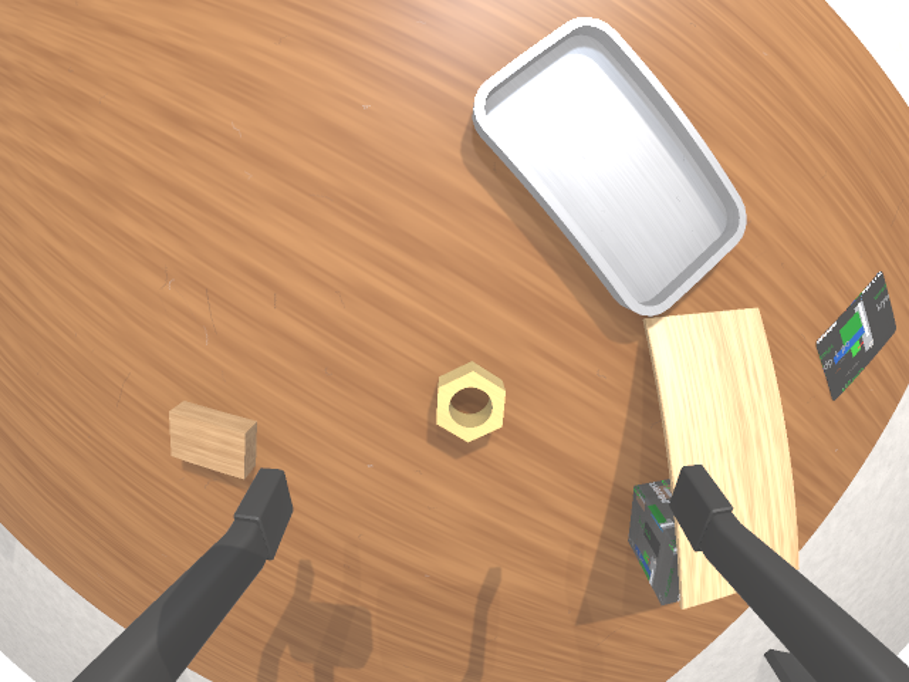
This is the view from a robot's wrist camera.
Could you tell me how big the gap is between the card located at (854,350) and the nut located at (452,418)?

0.21 m

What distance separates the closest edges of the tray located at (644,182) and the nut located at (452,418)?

0.07 m

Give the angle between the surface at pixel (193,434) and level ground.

0°

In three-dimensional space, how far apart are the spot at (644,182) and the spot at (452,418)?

0.15 m

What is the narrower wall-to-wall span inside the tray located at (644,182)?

0.08 m

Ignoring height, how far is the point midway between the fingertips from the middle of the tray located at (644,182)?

0.12 m

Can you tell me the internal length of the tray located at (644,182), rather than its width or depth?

0.13 m

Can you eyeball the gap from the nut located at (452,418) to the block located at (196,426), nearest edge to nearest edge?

0.10 m

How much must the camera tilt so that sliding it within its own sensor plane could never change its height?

14°

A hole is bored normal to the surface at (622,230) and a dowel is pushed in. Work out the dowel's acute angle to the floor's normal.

0°

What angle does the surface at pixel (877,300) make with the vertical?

90°

